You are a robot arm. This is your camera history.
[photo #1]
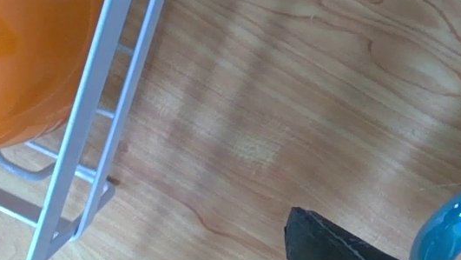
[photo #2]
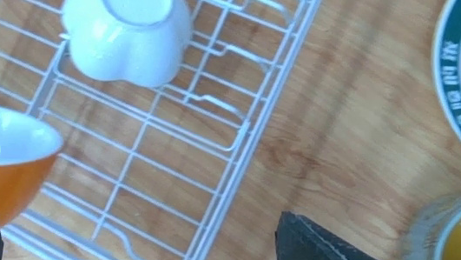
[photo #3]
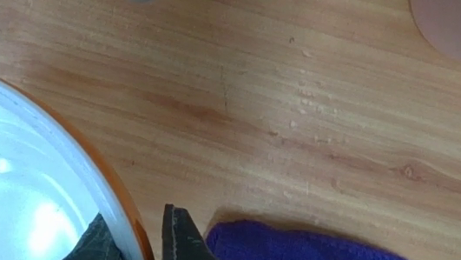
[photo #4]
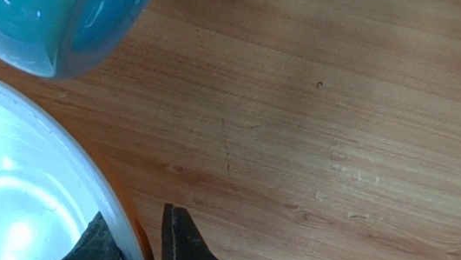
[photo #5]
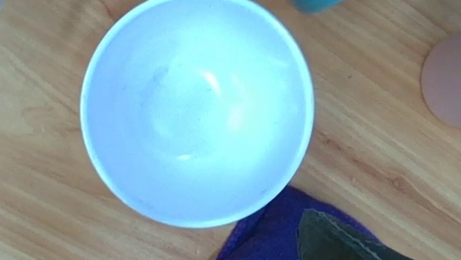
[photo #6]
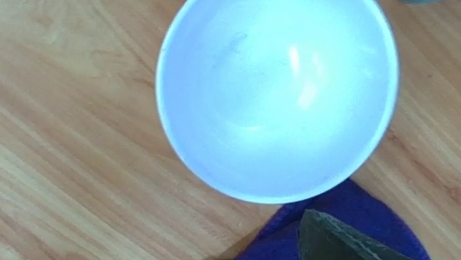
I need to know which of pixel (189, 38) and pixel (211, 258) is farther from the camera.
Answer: Pixel (211, 258).
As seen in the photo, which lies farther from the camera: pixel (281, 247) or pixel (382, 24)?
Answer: Pixel (281, 247).
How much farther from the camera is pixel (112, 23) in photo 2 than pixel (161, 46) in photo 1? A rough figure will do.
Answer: 111 mm.
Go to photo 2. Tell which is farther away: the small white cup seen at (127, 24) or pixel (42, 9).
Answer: Pixel (42, 9).
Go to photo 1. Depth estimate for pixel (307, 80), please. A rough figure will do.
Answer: Around 258 mm.
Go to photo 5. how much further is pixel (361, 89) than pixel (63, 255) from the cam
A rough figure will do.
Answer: Around 49 mm.
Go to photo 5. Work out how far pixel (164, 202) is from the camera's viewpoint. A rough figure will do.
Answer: Around 284 mm.
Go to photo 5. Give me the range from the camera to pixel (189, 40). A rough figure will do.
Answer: Around 310 mm.
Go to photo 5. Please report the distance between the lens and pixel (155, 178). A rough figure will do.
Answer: Around 298 mm.
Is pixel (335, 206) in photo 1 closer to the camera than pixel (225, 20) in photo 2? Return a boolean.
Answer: True
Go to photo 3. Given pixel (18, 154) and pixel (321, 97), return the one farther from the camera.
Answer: Pixel (321, 97).
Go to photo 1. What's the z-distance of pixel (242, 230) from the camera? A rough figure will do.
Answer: Around 278 mm.
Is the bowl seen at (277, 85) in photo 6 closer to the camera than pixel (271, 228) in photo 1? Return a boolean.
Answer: False
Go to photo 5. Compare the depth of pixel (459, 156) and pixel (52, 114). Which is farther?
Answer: Pixel (459, 156).
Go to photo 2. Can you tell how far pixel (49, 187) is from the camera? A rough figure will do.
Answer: Around 485 mm.
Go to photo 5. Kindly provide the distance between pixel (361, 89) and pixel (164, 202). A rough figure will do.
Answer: Around 152 mm.
